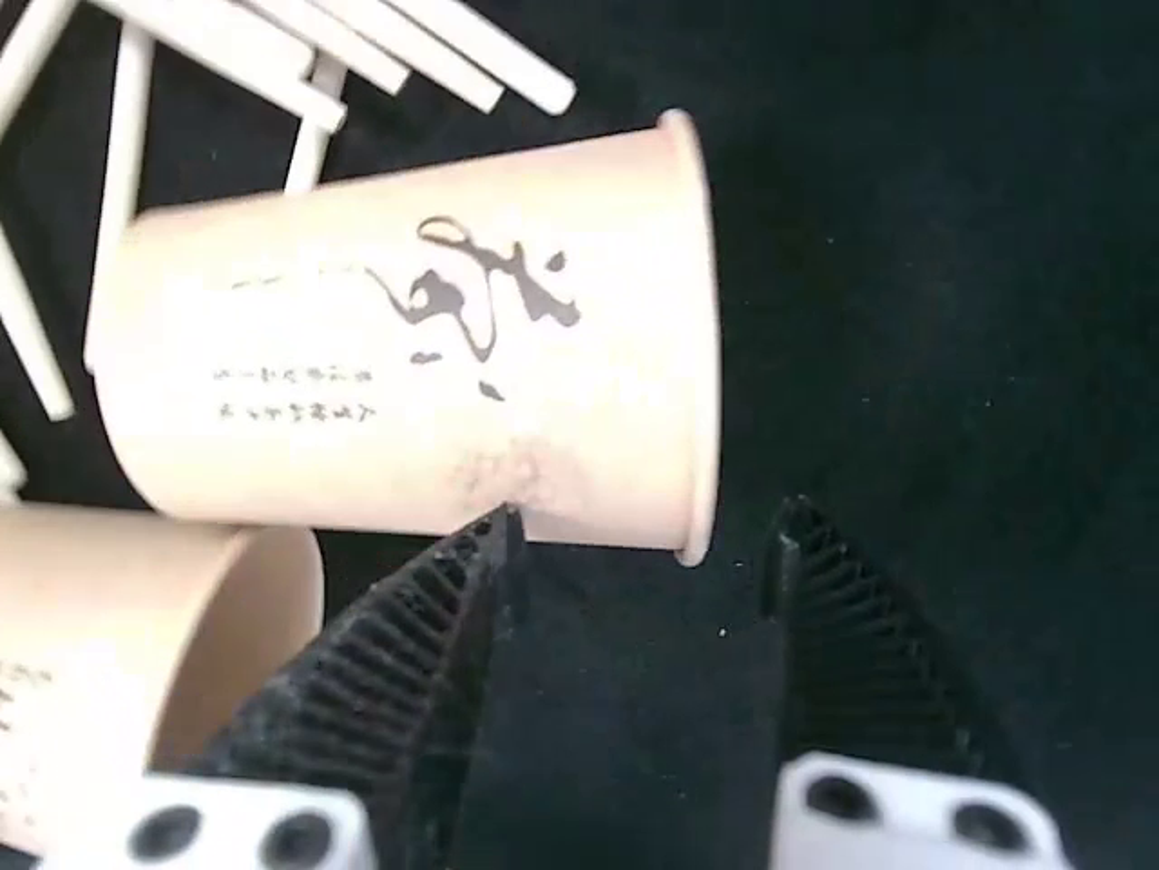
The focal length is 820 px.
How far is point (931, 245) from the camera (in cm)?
17.5
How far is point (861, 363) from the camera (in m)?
0.18
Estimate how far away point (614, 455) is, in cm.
13.2
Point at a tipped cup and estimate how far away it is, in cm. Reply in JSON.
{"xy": [401, 363], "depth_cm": 13.2}
